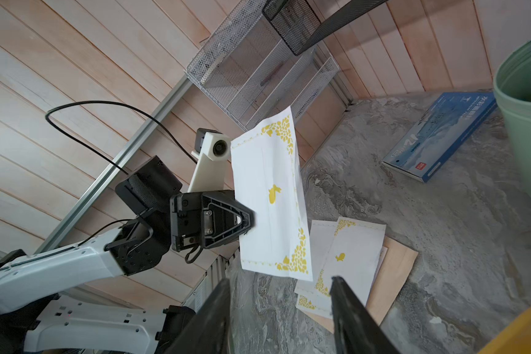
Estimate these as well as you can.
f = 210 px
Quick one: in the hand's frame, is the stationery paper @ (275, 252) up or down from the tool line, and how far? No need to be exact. Down: 0.07 m
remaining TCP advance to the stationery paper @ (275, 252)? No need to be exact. 0.09 m
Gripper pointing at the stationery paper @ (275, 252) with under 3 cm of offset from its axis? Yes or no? No
